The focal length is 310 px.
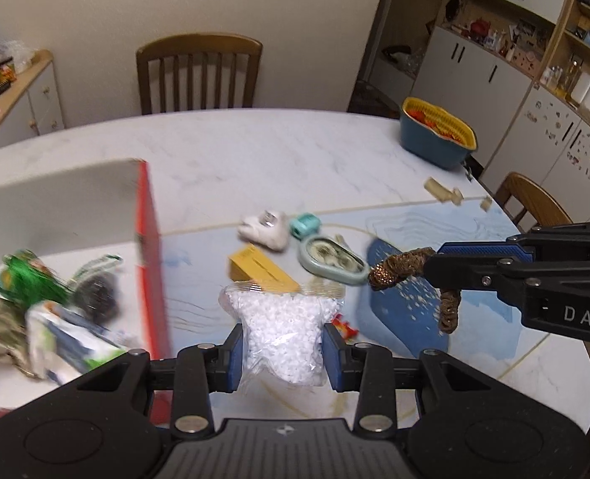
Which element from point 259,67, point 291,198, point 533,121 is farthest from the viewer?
point 533,121

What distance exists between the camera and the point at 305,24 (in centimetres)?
104.5

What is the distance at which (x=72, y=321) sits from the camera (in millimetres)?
202

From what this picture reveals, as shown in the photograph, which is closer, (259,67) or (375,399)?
(375,399)

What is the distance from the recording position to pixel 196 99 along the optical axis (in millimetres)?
1091

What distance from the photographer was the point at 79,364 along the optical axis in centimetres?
18.8

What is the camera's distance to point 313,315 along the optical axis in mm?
151

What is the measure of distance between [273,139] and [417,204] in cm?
26.3

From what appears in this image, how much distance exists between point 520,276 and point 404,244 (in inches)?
12.07

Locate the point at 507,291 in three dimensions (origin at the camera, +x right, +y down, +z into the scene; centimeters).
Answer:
(9.2, 2.1, 11.2)

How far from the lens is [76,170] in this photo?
0.773 ft

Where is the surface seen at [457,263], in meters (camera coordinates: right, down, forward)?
(0.082, 0.011, 0.144)

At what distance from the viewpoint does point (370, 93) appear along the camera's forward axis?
2809 mm

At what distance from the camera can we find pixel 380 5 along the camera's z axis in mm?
2338

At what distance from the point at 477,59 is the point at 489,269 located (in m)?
2.420

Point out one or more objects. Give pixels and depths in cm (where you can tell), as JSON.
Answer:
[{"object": "red box", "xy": [149, 228]}, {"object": "table", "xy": [245, 153], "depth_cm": 47.7}, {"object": "scrunchie", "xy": [397, 266], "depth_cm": 18.4}, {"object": "yellow card", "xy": [262, 270], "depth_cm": 29.8}, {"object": "pale green oval case", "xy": [329, 257], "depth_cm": 34.9}]

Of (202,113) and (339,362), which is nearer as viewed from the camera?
(339,362)

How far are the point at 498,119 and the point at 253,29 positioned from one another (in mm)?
1716
